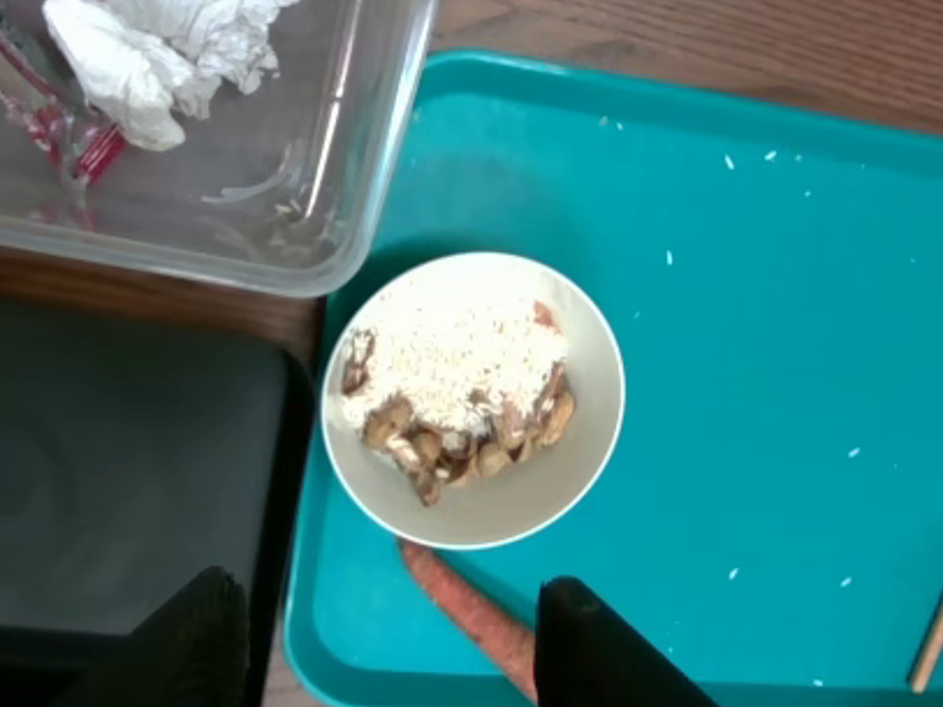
Is the bowl at (496, 511) skinnier than 80 mm? Return a boolean.
false
With respect to the teal tray at (821, 260), is the bowl at (496, 511) on the right or the left as seen in the photo?
left
To put the teal tray at (821, 260) at the bowl at (496, 511), which way in the frame must it move? Answer with up or down.
down
